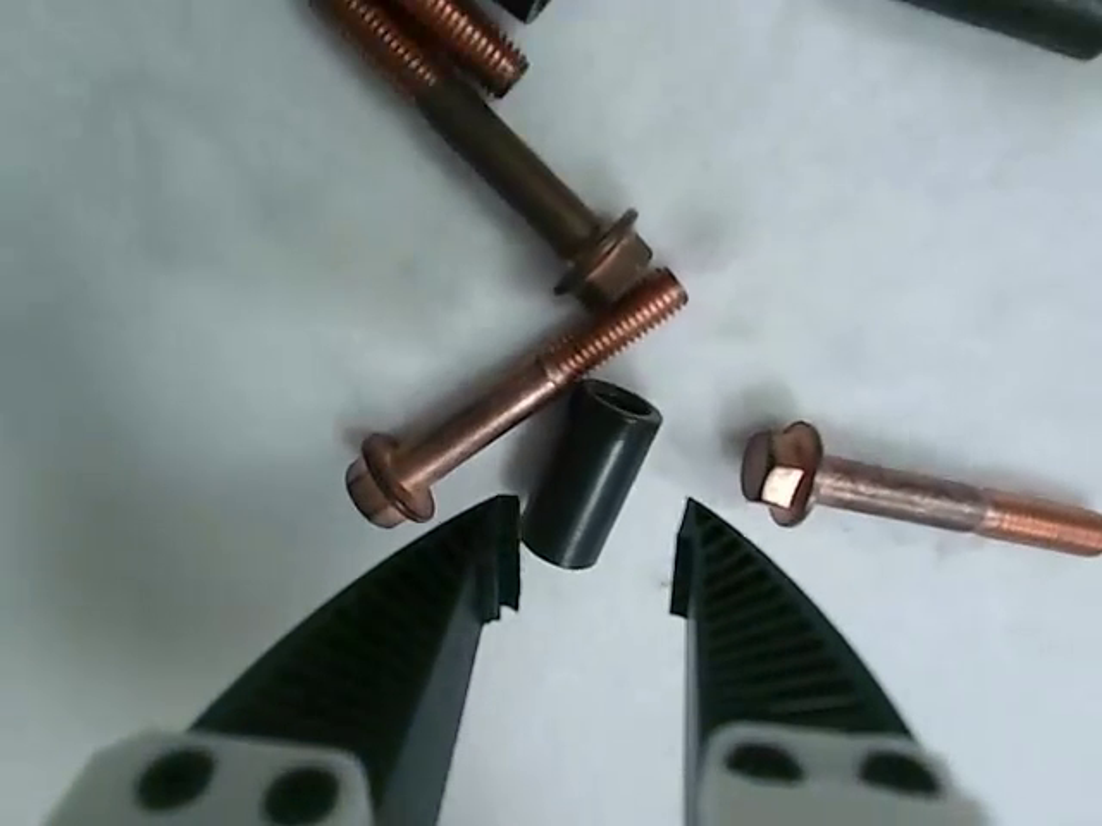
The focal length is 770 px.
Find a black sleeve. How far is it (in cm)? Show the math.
Position in the image: (591, 468)
Endpoints: (546, 562), (625, 389)
Apparent size = sqrt((625 - 546)**2 + (562 - 389)**2) = 190 px
Real size ~ 3.6 cm
Distance = focal length * real size / apparent size = 770 * 3.6 / 190 = 14.6 cm
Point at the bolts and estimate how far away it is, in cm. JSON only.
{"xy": [500, 406], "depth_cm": 14.4}
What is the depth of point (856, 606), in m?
0.166
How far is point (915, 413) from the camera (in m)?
0.152
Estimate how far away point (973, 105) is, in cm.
13.4
